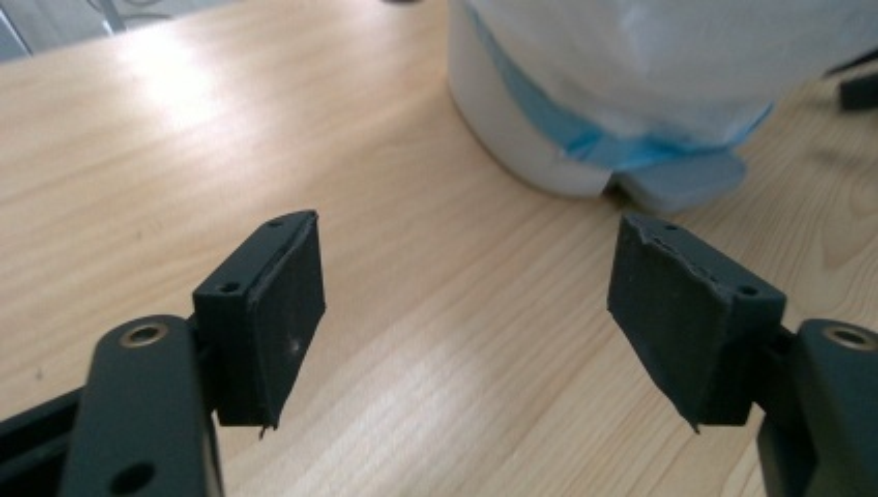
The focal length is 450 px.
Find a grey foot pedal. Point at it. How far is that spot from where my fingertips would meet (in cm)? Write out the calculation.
Where the fingertips would meet: pixel (479, 256), depth: about 11.2 cm
Grey foot pedal: pixel (686, 181), depth: about 23.8 cm
Ahead = object depth - fingertip depth = 23.8 - 11.2 = 12.6 cm
Right of the fingertips: about 12.2 cm
Down from the fingertips: about -3.8 cm
Distance = sqrt(ahead^2 + right^2 + down^2) = sqrt(12.6^2 + 12.2^2 + (-3.8)^2) = 17.9 cm
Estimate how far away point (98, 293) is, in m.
0.22
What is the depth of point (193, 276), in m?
0.23
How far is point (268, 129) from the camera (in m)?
0.30
